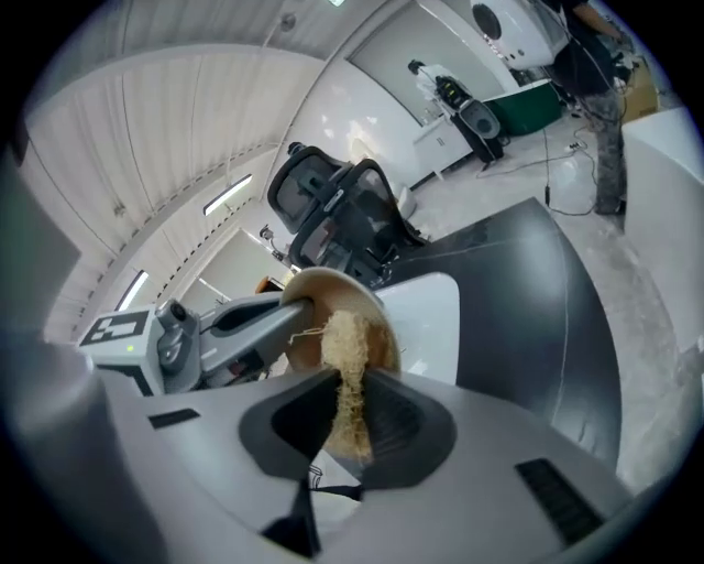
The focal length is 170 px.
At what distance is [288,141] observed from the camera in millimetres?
2749

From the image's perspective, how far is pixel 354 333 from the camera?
107mm

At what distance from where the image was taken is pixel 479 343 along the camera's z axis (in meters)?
0.182

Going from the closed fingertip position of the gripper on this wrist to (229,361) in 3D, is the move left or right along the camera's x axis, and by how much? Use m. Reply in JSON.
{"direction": "left", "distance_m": 0.080}

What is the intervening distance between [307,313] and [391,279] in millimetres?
310

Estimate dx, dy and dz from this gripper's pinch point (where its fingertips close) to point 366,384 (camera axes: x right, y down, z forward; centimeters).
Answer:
(1.5, 1.2, -1.0)

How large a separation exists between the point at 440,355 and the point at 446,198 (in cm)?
235.5

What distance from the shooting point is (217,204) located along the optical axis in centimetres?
212.4

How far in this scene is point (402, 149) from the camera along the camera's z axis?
240.0 cm

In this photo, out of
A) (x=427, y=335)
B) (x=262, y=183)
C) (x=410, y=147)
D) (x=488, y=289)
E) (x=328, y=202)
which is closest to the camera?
(x=488, y=289)

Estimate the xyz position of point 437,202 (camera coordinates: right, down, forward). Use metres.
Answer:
(1.155, -1.126, 2.024)

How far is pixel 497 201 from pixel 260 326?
6.530ft

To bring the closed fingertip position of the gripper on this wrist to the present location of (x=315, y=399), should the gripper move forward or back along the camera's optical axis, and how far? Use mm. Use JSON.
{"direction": "back", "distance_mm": 30}

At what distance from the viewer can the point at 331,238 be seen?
0.377 meters

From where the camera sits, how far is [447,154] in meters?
1.951

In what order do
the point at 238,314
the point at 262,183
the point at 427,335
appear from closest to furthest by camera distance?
1. the point at 238,314
2. the point at 427,335
3. the point at 262,183

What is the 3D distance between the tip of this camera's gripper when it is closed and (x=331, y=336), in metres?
0.019

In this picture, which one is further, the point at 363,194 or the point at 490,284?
the point at 363,194

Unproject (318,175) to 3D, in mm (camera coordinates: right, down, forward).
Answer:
(-115, -348, 475)

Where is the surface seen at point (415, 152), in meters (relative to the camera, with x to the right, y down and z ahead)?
(1.076, -2.297, 2.371)

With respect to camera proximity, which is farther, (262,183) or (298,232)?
(262,183)

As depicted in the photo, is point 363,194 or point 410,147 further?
point 410,147

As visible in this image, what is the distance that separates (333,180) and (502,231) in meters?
0.501

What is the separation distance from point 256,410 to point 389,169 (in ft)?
11.604

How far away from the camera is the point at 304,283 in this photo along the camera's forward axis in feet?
0.442

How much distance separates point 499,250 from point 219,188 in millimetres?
3829

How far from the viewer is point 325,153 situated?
539mm
